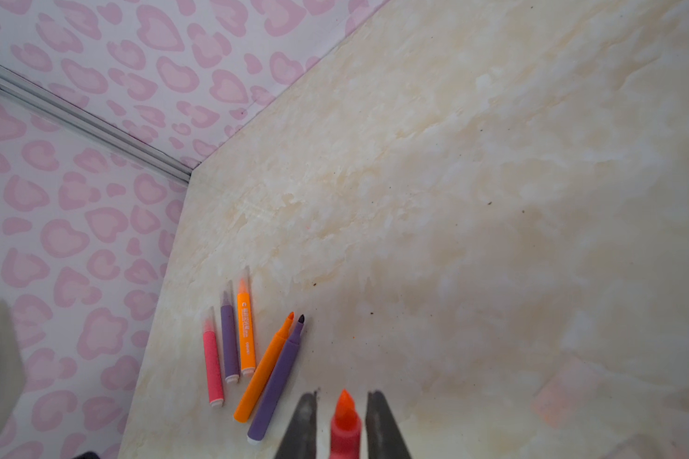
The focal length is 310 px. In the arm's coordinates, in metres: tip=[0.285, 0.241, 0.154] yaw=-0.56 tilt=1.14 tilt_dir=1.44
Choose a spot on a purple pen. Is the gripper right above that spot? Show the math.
Purple pen: pixel (278, 383)
Spot straight below the gripper: (499, 413)
Gap right in the image ≈ -0.199 m
Gap up in the image ≈ 0.026 m
Image right, in the arm's axes = (cos(yaw), sin(yaw)) = (cos(-0.56), sin(-0.56)) = (0.847, -0.531)
Image up, in the arm's axes = (-sin(yaw), cos(yaw)) = (0.531, 0.847)
Move = gap right × image right + gap up × image up = -0.199 × (0.847, -0.531) + 0.026 × (0.531, 0.847) = (-0.155, 0.128) m
Goal = tip + move = (0.285, 0.241) + (-0.155, 0.128) = (0.130, 0.369) m
Distance to move = √((-0.155)² + 0.128²) = 0.201 m
Lined up (within 0.02 m)? 0.201 ≥ 0.02, so no
